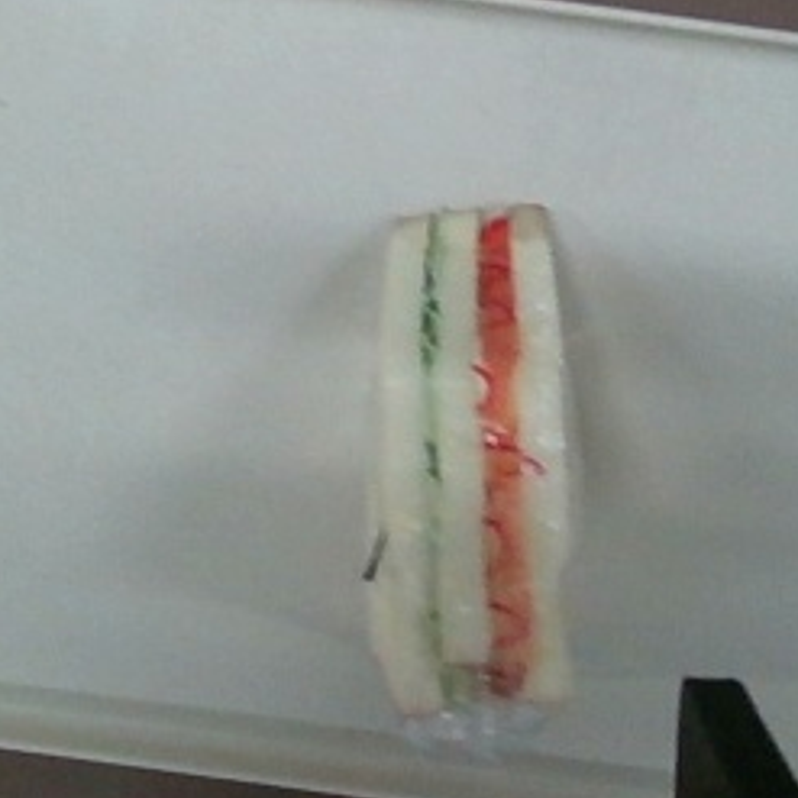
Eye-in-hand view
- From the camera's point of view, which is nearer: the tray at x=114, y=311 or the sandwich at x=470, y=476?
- The sandwich.
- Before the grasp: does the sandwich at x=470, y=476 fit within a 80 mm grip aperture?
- Yes.
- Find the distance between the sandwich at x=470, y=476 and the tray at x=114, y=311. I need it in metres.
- 0.134 m.
